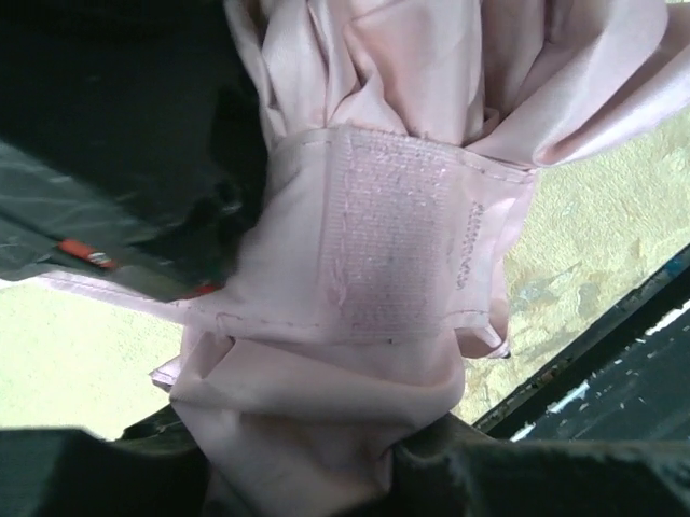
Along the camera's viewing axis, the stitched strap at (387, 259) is 7.4 cm out.
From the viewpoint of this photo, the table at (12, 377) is 15.9 cm away.
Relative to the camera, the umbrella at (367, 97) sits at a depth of 7.0 cm.
